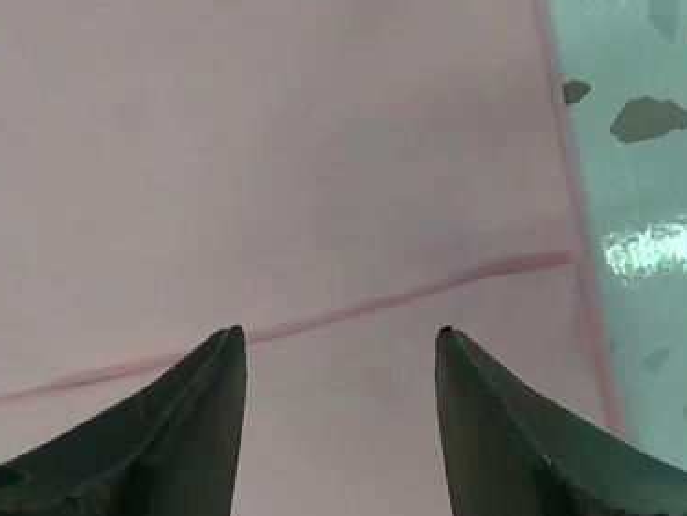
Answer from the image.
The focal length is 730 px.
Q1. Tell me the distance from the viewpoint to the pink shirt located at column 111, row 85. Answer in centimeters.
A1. Approximately 22.9 centimeters.

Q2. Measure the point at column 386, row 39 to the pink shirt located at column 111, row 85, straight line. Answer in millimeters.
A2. Approximately 89 millimeters.

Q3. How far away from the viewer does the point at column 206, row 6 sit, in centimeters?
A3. Approximately 21.5 centimeters.

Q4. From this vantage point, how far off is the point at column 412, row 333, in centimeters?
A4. Approximately 22.7 centimeters.

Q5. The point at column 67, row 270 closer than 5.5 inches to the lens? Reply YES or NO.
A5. NO.

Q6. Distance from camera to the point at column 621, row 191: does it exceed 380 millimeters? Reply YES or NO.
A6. NO.

